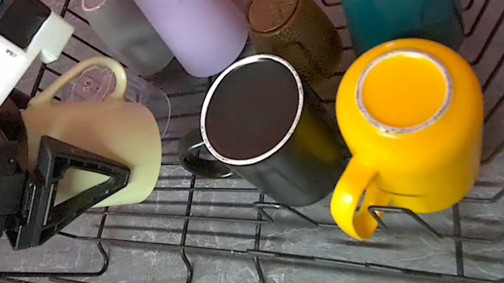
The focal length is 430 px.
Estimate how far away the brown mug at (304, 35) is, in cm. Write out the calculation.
Actual size ≈ 9.5 cm
Edges: (249, 1), (341, 58)
Size in pixels = √((341 - 249)² + (58 - 1)²) = 108 px
Depth = focal length · actual size / size in pixels = 430 · 9.5 / 108 = 37.8 cm
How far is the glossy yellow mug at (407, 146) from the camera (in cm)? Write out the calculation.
Actual size ≈ 10.0 cm
Edges: (404, 206), (413, 39)
Size in pixels = √((413 - 404)² + (206 - 39)²) = 167 px
Depth = focal length · actual size / size in pixels = 430 · 10.0 / 167 = 25.7 cm
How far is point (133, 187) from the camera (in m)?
0.344
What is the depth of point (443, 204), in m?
0.285
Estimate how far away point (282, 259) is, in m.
0.368
